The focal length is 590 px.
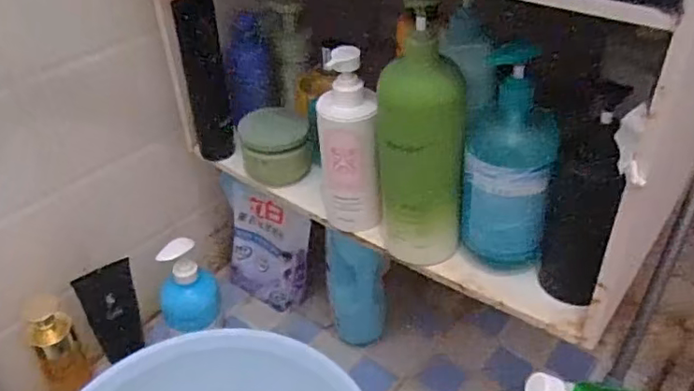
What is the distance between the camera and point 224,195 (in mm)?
985

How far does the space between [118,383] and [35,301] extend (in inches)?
7.28

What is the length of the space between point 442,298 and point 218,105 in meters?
0.48

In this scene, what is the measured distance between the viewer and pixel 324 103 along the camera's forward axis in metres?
0.61

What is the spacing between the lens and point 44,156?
0.78m

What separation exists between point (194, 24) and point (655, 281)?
0.64 metres

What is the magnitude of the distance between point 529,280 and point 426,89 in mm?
221

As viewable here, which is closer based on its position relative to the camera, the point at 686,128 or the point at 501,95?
the point at 501,95

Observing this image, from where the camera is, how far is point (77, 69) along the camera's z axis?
768 millimetres

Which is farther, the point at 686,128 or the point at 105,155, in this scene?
the point at 105,155

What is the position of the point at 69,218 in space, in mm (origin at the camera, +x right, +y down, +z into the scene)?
(-384, 32, 822)

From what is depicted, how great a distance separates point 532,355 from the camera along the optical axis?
0.93 metres

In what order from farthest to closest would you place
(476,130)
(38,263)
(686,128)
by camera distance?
(38,263)
(686,128)
(476,130)

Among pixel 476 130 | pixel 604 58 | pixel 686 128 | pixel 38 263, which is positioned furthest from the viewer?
pixel 38 263

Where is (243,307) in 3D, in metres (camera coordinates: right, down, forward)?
(-0.180, 0.194, 1.034)

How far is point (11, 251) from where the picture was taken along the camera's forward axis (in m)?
0.78

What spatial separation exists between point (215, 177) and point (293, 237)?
0.17m

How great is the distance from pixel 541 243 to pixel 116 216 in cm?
60.4

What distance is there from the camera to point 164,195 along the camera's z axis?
91.6 cm

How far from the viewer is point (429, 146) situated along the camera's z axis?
546 millimetres

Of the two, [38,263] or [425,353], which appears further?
[425,353]

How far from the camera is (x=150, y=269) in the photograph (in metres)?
0.93

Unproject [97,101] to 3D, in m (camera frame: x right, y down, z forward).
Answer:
(-0.335, -0.126, 0.800)
